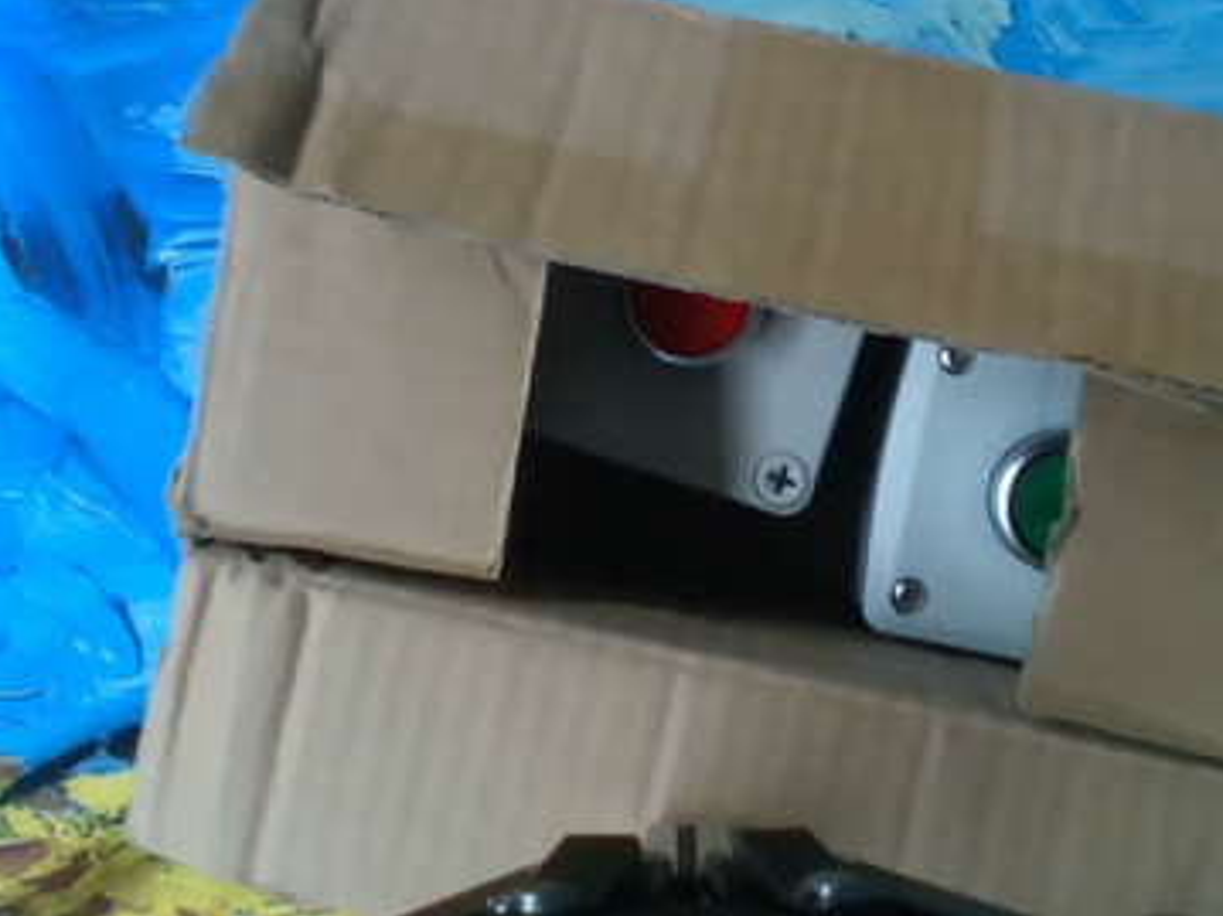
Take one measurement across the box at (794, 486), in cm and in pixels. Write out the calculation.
Physical size ≈ 13.4 cm
Edge pixels: (723, 822), (887, 52)
Apparent size = √((887 - 723)² + (822 - 52)²) = 787 px
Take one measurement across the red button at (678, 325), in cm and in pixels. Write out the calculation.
Physical size ≈ 2.2 cm
Edge pixels: (632, 316), (739, 338)
Apparent size = √((739 - 632)² + (338 - 316)²) = 109 px
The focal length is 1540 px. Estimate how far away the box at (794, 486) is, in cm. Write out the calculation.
Depth = focal length × physical size / apparent size = 1540 × 13.4 / 787 = 26.2 cm
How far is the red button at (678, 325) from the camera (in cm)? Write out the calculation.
Depth = focal length × physical size / apparent size = 1540 × 2.2 / 109 = 31.1 cm
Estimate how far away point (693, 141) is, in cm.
25.1
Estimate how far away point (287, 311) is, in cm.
26.5
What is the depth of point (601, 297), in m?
0.315
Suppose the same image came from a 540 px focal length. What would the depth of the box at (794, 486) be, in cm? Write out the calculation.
Depth = focal length × physical size / apparent size = 540 × 13.4 / 787 = 9.2 cm
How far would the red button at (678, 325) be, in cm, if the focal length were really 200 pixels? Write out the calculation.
Depth = focal length × physical size / apparent size = 200 × 2.2 / 109 = 4.0 cm
